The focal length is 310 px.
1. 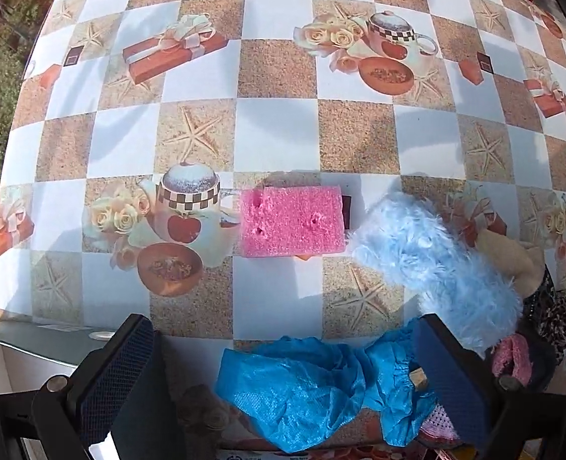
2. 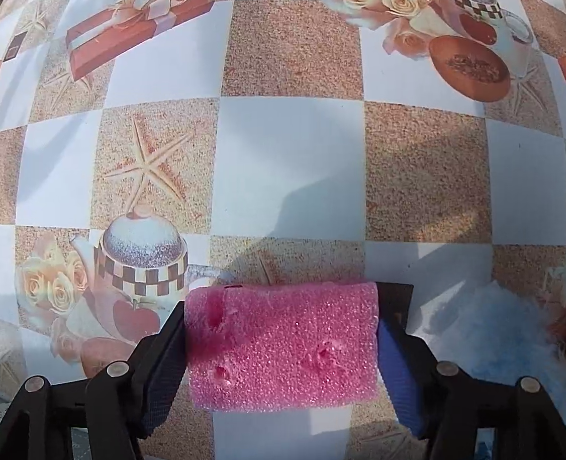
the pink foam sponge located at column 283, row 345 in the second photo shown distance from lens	4.0 inches
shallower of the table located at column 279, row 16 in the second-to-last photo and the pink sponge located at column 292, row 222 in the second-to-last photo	the pink sponge
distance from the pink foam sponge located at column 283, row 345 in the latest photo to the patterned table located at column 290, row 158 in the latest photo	2.9 inches
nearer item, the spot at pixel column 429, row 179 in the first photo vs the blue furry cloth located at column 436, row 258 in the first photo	the blue furry cloth located at column 436, row 258 in the first photo
